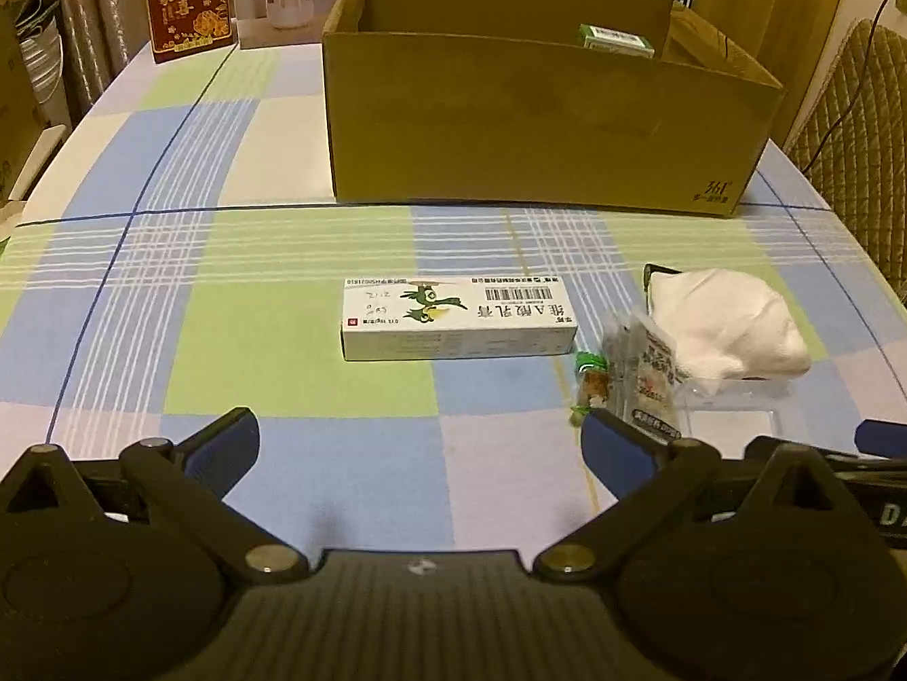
- Would the test x < width / 2 evaluate to true for the small green carton located at 614,40?
= no
- If one were laid flat on top of the other, which could completely hide the other from above, the ointment box located at 457,327 or the cardboard box located at 528,117?
= the cardboard box
- Could a hand that only just wraps around the ointment box located at 457,327 manage to wrap around the cardboard box located at 528,117?
= no
- Would the small green carton located at 614,40 mostly fit inside a crop of the image's right half?
= yes
